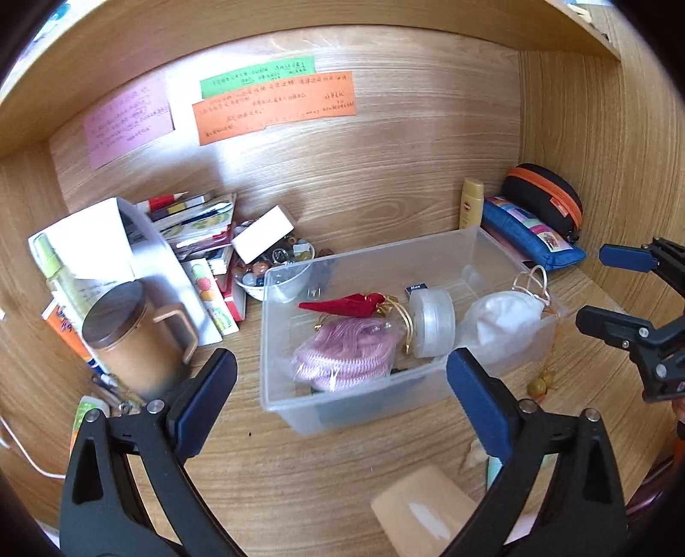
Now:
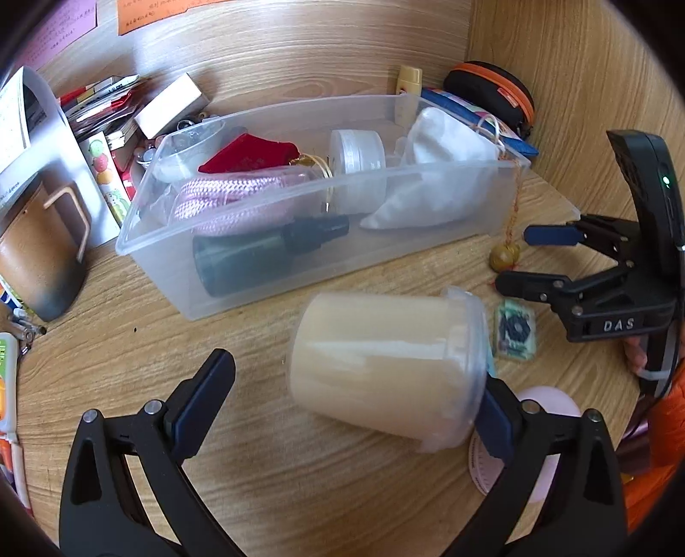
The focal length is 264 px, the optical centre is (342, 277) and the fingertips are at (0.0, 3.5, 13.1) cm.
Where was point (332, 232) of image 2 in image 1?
[413, 383]
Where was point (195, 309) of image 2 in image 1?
[307, 430]
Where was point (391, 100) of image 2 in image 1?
[459, 235]
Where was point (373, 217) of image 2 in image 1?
[443, 362]
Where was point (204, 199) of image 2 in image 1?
[325, 369]
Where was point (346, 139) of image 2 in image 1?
[424, 301]
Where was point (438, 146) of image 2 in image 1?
[495, 325]
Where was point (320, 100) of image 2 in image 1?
[399, 243]
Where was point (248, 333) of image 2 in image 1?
[347, 448]
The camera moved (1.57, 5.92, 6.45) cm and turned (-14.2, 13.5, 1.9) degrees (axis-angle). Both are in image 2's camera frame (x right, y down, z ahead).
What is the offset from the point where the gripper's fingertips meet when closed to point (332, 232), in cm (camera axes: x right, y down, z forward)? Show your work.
In image 1: (413, 383)
Lens distortion: too large to triangulate
Estimated depth ≈ 13.6 cm
Right of the camera = (x − centre x) × depth / focal length = (332 − 342) × 13.6 / 264 = -0.5 cm
Down from the camera = (y − centre y) × depth / focal length = (232 − 277) × 13.6 / 264 = -2.3 cm
From the fingertips = (right, down, depth) − fingertips = (-0.5, -2.3, 13.6) − (0.0, 3.5, 13.1) = (-0.5, -5.8, 0.5) cm
Would the fingertips close on that exact spot? no
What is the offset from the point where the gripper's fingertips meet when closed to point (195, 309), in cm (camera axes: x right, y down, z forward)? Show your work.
In image 1: (307, 430)
Lens distortion: too large to triangulate
Estimated depth ≈ 13.9 cm
Right of the camera ≈ -8.8 cm
Down from the camera ≈ 1.9 cm
From the fingertips = (right, down, depth) − fingertips = (-8.8, 1.9, 13.9) − (0.0, 3.5, 13.1) = (-8.8, -1.6, 0.8) cm
Would the fingertips close on that exact spot? no
